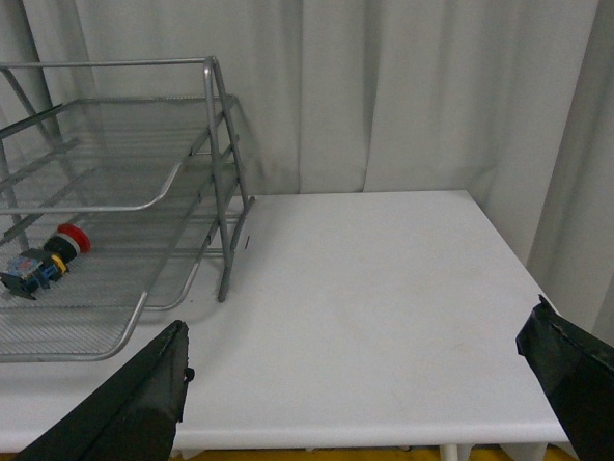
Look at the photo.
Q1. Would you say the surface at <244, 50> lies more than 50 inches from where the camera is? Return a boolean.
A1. False

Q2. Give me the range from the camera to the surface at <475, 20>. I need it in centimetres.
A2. The surface at <475, 20> sits about 58.6 centimetres away.

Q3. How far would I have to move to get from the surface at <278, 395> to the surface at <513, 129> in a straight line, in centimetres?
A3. Just about 54.0 centimetres.

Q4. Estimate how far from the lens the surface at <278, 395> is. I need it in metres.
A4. The depth is 0.390 metres.

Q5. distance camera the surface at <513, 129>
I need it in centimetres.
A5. Around 64.9 centimetres.

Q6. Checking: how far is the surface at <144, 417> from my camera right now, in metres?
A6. About 0.078 metres from the camera.

